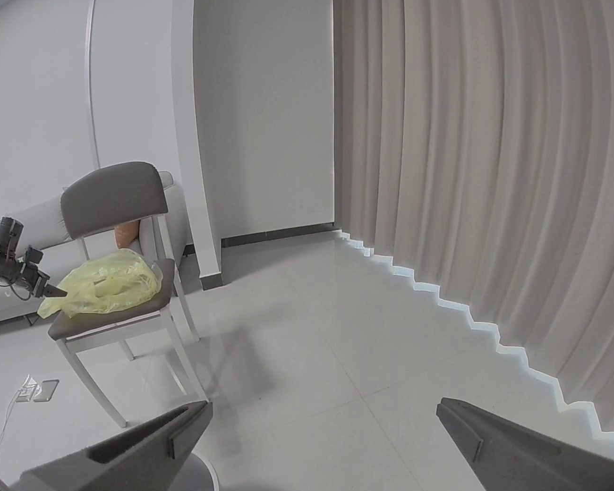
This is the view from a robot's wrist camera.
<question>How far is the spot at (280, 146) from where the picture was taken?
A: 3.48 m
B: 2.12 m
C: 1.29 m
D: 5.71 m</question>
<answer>B: 2.12 m</answer>
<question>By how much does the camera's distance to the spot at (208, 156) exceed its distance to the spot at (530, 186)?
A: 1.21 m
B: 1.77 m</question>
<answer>A: 1.21 m</answer>
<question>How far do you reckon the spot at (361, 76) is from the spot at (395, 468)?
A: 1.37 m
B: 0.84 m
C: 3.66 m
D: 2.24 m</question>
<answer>D: 2.24 m</answer>
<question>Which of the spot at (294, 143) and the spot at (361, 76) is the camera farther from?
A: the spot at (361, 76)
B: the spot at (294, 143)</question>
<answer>B: the spot at (294, 143)</answer>
